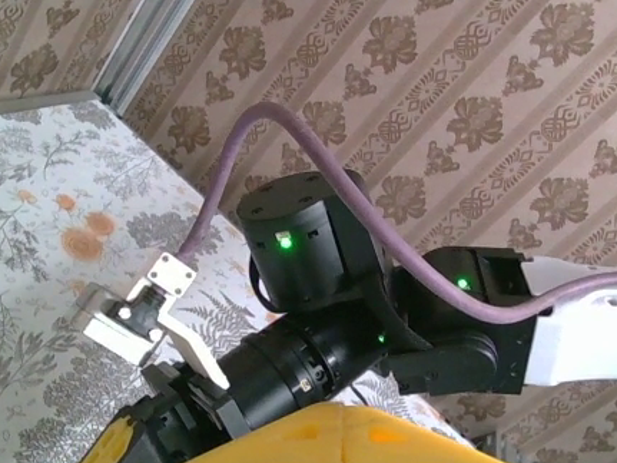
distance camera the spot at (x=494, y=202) 0.687m from the camera.
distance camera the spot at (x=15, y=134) 0.587m from the camera.
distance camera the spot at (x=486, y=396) 0.774m from the camera.
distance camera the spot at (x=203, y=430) 0.280m from the camera.
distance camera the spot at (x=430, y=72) 0.662m from the camera.
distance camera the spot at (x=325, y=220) 0.284m from the camera.
